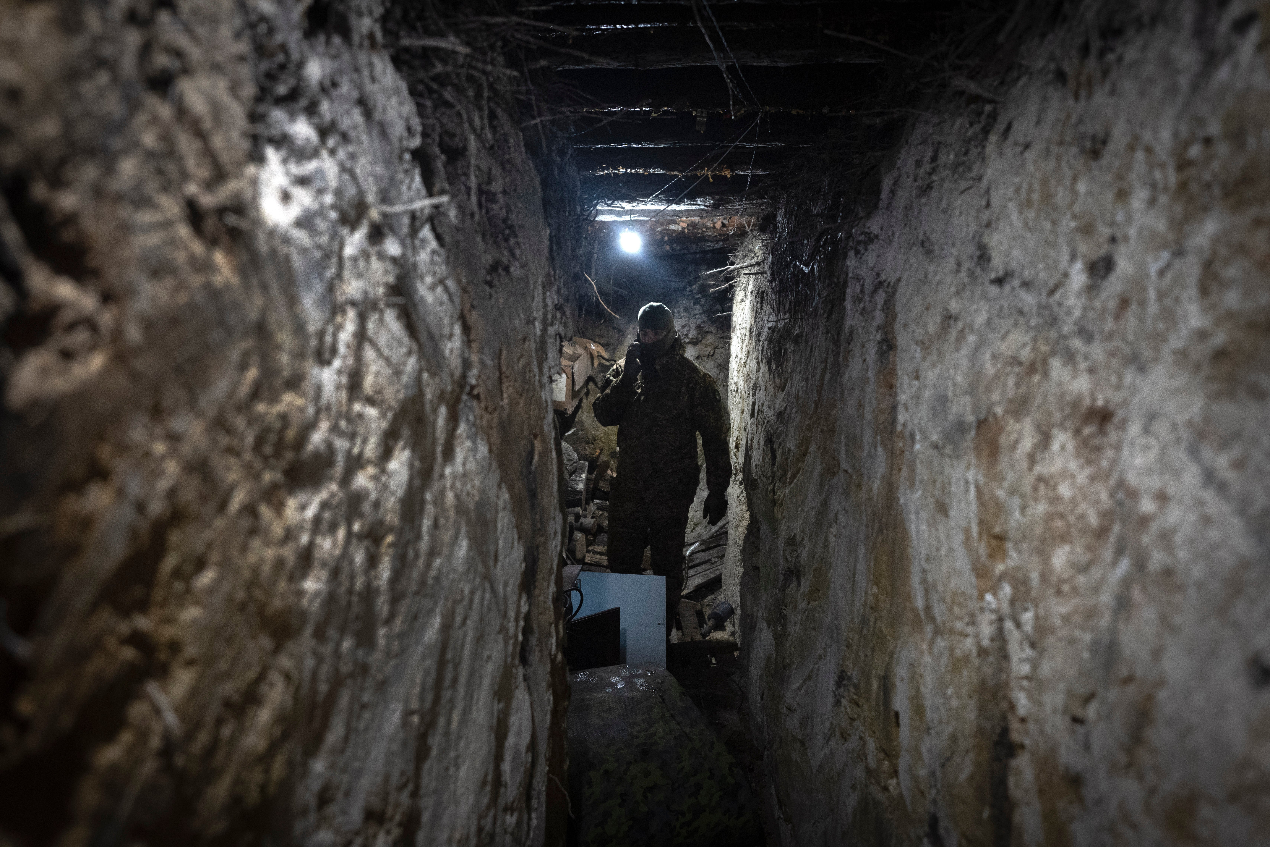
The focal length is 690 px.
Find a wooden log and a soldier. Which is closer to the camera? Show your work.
Wooden log: at (700, 52), depth ~ 198.5 cm
Soldier: at (662, 451), depth ~ 384.1 cm
Compare the depths: 198.5 < 384.1
Closer to the camera: wooden log
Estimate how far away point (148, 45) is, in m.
0.99
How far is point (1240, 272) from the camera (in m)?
1.11
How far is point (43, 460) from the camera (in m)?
0.89
